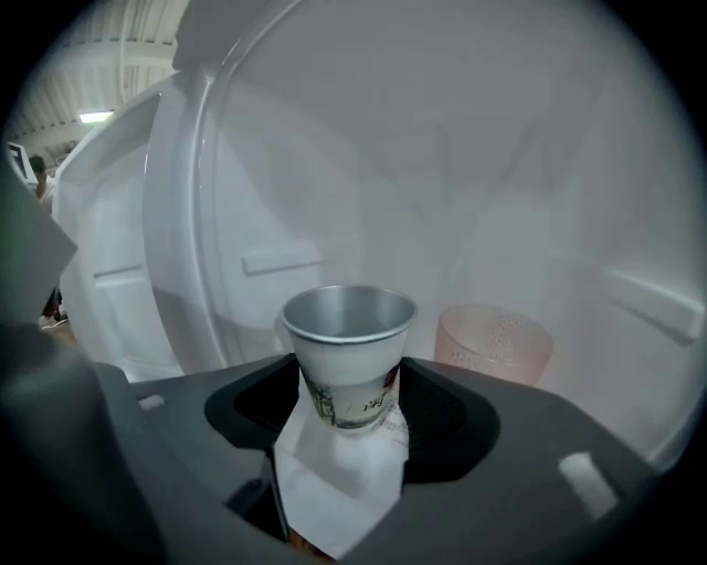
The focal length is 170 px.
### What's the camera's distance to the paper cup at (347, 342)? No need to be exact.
6 cm

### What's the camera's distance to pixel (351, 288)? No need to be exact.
10 cm

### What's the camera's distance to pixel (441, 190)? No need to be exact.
15 cm

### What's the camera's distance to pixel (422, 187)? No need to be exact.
16 cm

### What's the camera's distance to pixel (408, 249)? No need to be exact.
18 cm

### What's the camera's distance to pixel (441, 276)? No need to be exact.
17 cm

